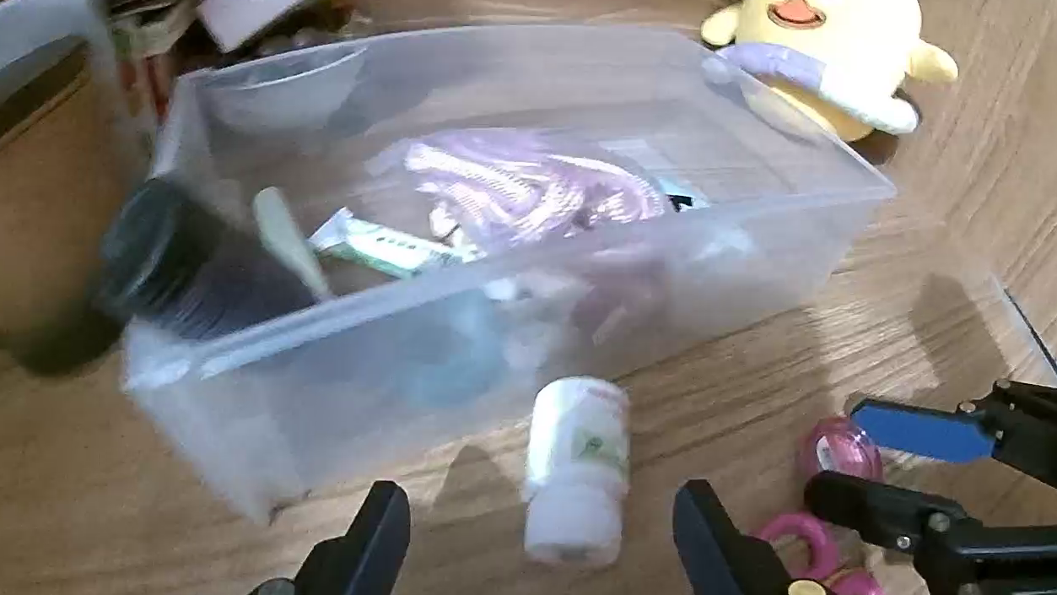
Could a parallel gripper set to 1.6cm close around the white vial? Yes or no? No.
What distance separates the white vial from the camera? Reply in plain English. 13.8cm.
